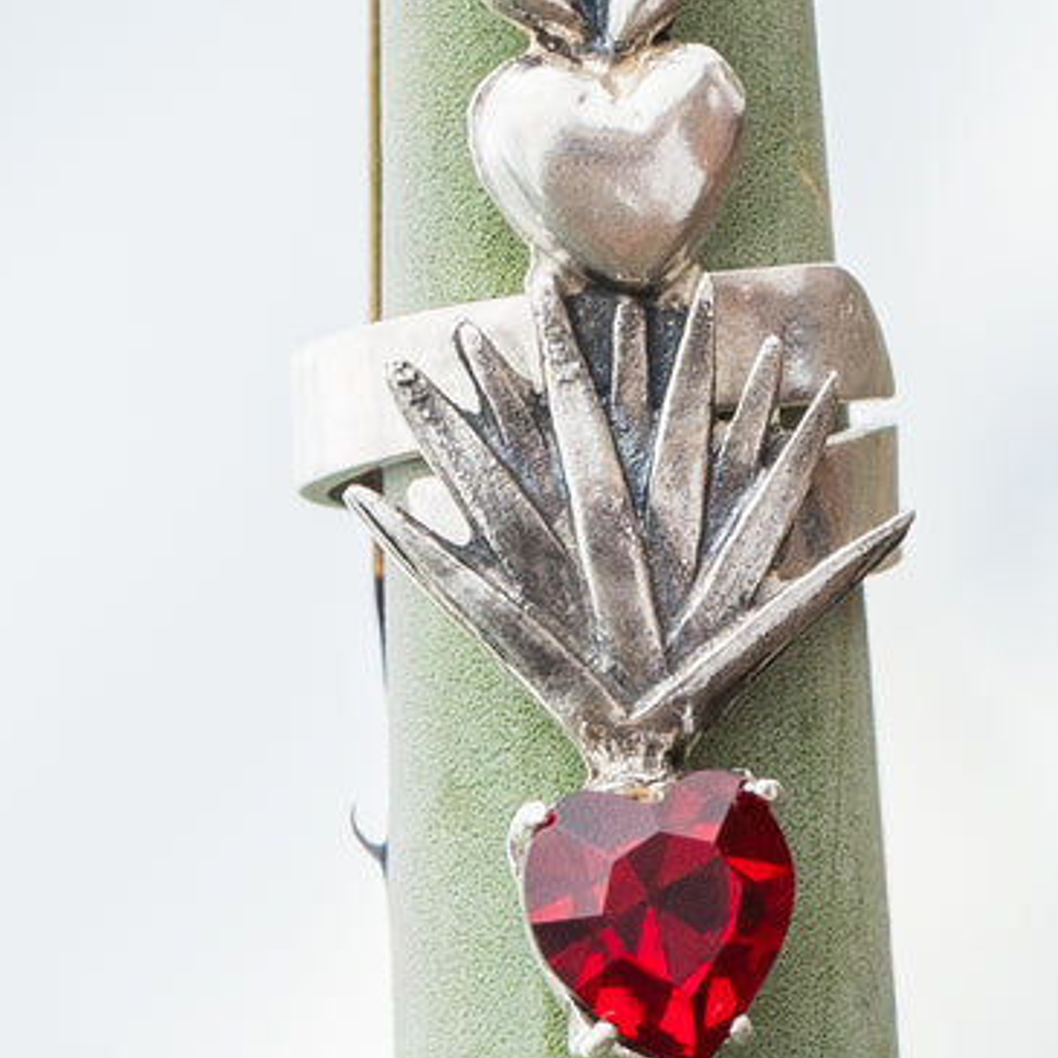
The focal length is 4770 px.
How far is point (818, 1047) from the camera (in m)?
0.168
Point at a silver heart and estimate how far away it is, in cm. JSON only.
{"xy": [607, 157], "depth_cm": 16.6}
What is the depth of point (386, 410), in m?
0.170
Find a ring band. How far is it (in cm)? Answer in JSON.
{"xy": [743, 320], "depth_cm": 16.9}
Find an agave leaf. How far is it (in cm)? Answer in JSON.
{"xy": [760, 633], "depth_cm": 16.6}
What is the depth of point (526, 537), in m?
0.166
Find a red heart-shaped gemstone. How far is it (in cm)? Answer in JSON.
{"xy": [665, 908], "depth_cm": 16.3}
